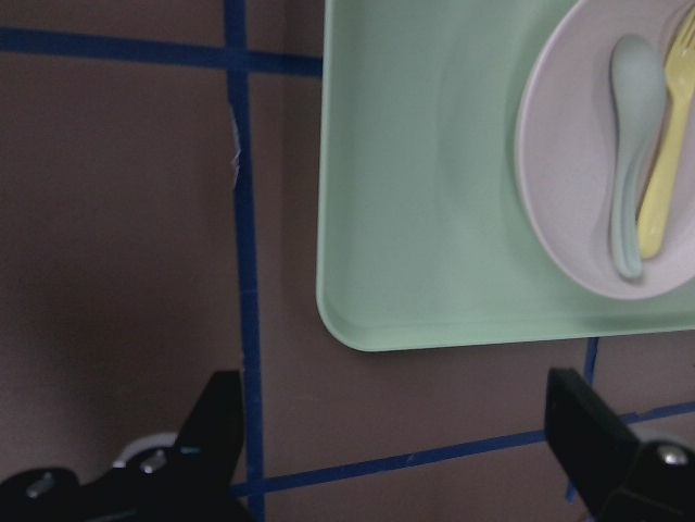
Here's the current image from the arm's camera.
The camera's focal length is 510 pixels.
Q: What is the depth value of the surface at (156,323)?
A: 24.6 centimeters
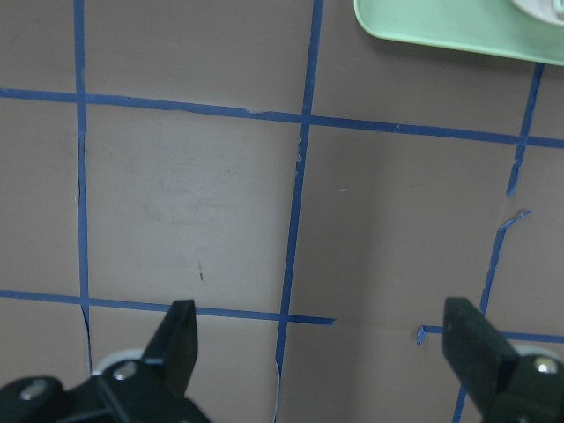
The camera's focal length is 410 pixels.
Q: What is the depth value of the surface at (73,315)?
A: 49.4 centimeters
